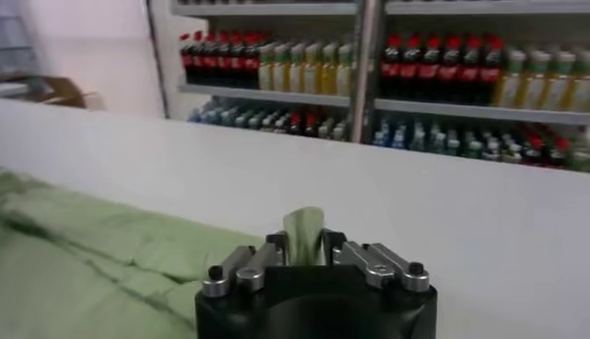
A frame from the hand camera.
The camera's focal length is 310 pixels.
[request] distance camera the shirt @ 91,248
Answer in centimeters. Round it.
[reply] About 35 centimeters.
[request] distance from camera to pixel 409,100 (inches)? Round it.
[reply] Roughly 48 inches.
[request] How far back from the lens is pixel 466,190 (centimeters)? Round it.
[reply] Its depth is about 48 centimeters.
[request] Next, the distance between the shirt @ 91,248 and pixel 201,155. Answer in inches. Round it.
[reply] About 11 inches.
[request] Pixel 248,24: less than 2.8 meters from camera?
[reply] yes
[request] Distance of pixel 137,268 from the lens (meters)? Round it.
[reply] I'd estimate 0.33 meters.
